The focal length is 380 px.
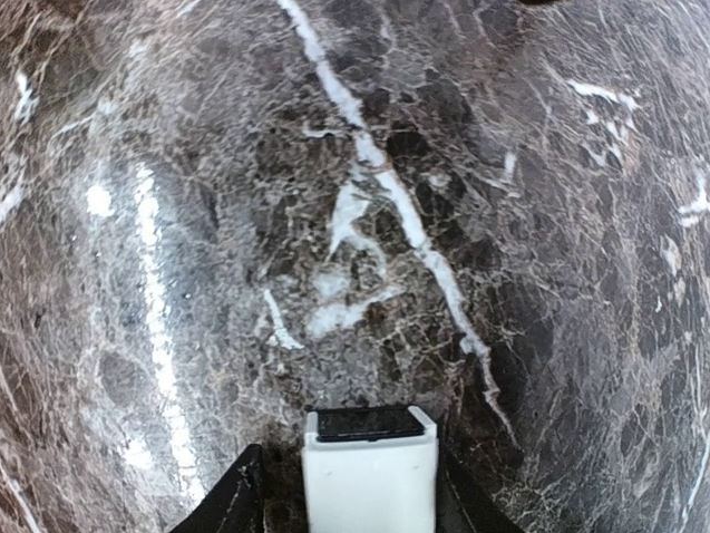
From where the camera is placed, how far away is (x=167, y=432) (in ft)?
0.308

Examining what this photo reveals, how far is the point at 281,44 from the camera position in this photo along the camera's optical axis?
0.368 feet

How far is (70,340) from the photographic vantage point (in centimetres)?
9.4

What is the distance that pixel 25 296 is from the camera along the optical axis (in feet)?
0.306

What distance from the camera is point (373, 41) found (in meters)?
0.115

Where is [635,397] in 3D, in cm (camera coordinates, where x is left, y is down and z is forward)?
(-10.3, 4.8, 10.9)

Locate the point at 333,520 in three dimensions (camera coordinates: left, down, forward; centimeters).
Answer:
(0.4, 5.5, 7.1)

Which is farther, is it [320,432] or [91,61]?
[91,61]

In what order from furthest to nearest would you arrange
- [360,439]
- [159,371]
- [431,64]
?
[431,64] > [159,371] > [360,439]

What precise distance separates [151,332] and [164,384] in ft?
0.050

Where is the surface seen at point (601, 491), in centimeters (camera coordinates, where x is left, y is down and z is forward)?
(-9.1, 8.2, 10.3)

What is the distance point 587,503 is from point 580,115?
143 mm

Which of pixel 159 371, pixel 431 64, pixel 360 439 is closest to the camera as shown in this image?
pixel 360 439

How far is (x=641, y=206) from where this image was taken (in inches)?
4.65

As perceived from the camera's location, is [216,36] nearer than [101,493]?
No

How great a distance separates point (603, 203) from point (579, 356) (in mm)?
55

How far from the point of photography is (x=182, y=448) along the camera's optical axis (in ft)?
0.307

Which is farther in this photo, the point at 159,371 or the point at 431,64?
the point at 431,64

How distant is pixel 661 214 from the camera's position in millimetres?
119

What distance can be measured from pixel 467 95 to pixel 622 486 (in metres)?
0.155

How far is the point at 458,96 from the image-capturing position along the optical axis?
11.5cm

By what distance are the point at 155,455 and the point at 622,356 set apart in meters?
0.156
